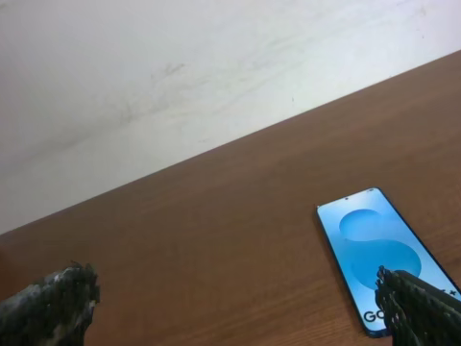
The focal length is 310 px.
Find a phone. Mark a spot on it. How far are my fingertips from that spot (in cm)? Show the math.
Where the fingertips would meet: pixel (240, 284), depth ≈ 9.5 cm
Phone: pixel (374, 240), depth ≈ 29.5 cm
Ahead = object depth - fingertip depth = 29.5 - 9.5 = 20.0 cm
Right of the fingertips ≈ 12.5 cm
Down from the fingertips ≈ 3.0 cm
Straight-line distance = √(ahead² + right² + down²) = √(20.0² + 12.5² + 3.0²) = 23.8 cm
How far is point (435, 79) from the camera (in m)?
0.532
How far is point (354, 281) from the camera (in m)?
0.271
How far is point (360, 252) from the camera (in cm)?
29.2
